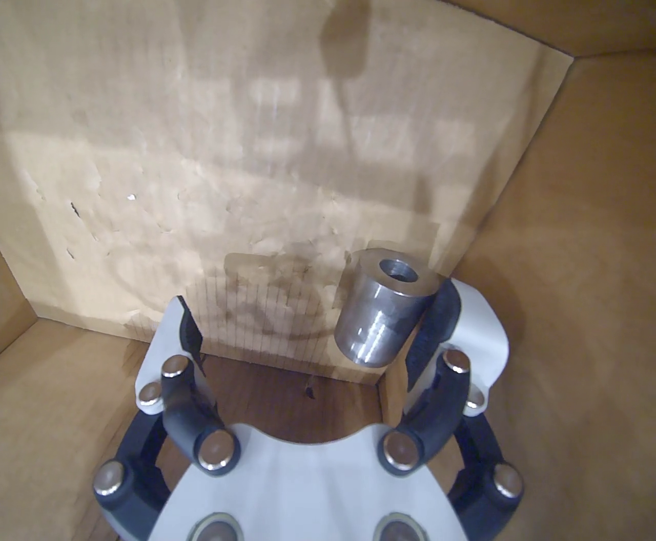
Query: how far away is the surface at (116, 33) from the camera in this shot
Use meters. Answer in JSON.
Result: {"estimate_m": 0.09}
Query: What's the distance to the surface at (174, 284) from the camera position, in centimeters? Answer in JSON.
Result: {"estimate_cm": 16}
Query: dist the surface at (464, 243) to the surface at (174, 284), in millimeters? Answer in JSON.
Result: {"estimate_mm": 175}
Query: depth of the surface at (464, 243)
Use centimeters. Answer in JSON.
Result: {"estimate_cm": 13}
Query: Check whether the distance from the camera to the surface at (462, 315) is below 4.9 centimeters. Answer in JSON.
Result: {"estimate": false}
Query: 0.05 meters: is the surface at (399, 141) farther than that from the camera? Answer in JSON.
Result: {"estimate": true}
